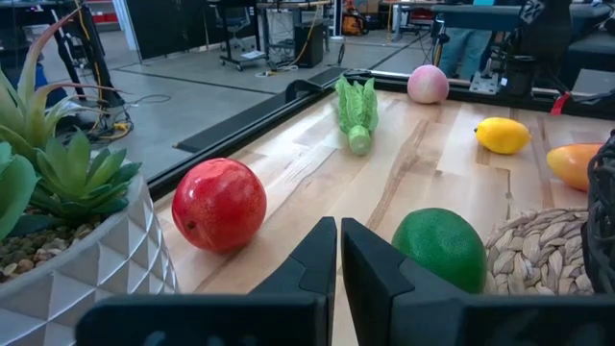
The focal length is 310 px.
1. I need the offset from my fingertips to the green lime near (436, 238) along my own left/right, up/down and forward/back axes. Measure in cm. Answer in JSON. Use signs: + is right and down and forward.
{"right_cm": 7.6, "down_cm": 5.7, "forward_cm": 8.9}
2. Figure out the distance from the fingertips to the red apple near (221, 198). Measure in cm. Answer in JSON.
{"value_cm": 16.4}
